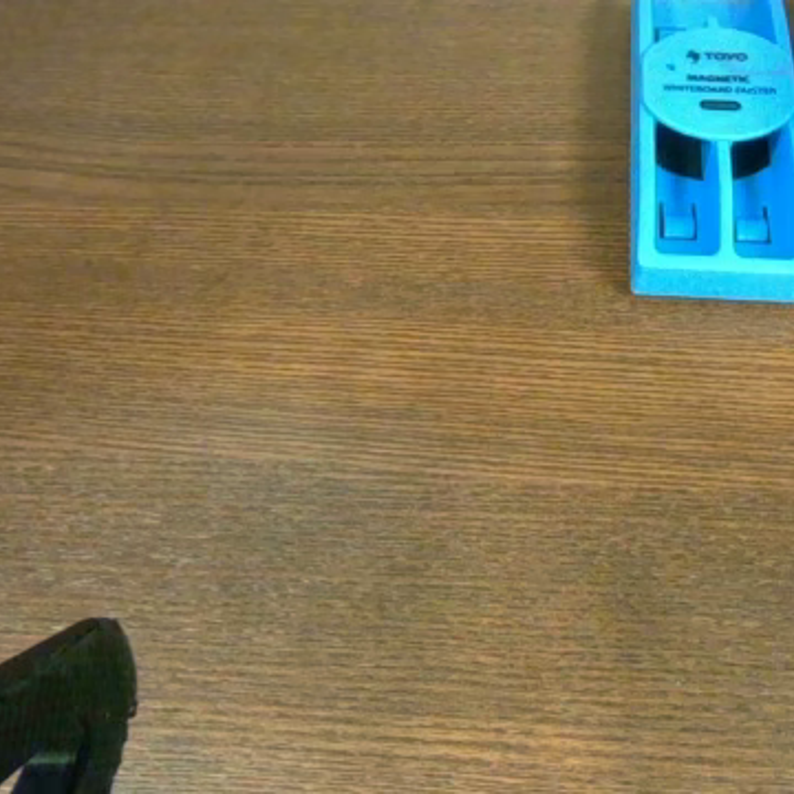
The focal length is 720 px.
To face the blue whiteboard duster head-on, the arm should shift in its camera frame up.
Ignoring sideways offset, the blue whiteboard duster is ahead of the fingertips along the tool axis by 16.0 centimetres.
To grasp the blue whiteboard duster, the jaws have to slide right.
